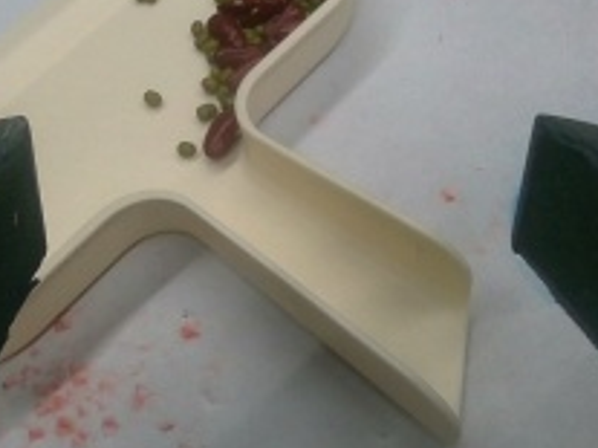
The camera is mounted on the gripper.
<question>Compare the depth of the cream dustpan at (114, 119) and pixel (582, 154). Which is farther?
A) the cream dustpan at (114, 119) B) pixel (582, 154)</question>
<answer>A)</answer>
<question>Guess how far pixel (114, 302) is from the lens.
A) 52.1cm B) 15.1cm C) 28.0cm</question>
<answer>B)</answer>
<question>In the actual world, pixel (114, 302) is how far from pixel (417, 44)?
A) 7.2cm B) 16.3cm C) 10.8cm D) 4.7cm</question>
<answer>C)</answer>
<question>How far does the camera sit from pixel (587, 67)?
A) 6.9cm B) 4.4cm C) 16.5cm D) 10.7cm</question>
<answer>C)</answer>
<question>Please report the distance between the lens and pixel (587, 13).
A) 17.4cm B) 32.0cm</question>
<answer>A)</answer>
<question>Report the depth value at pixel (206, 316).
A) 28.5cm B) 14.6cm C) 109.1cm D) 55.8cm</question>
<answer>B)</answer>
